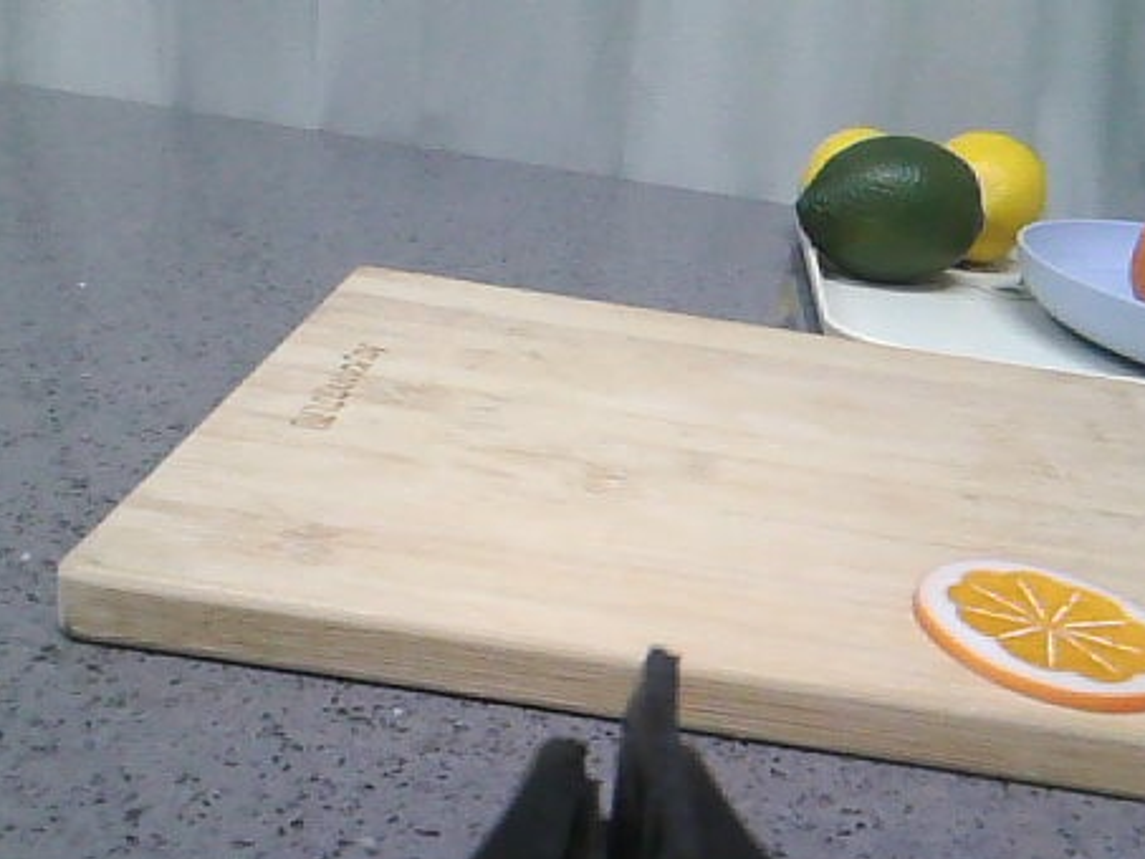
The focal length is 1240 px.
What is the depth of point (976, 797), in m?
0.250
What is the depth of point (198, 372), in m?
0.393
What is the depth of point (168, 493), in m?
0.283
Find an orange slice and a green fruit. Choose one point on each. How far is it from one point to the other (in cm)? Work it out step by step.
Orange slice: at (1045, 632), depth ≈ 27.2 cm
Green fruit: at (893, 203), depth ≈ 56.5 cm
Gap across the image ≈ 17.8 cm
Depth gap = 56.5 - 27.2 = 29.3 cm
Total distance = √(gap across the image² + depth gap²) = √(17.8² + 29.3²) = 34.3 cm
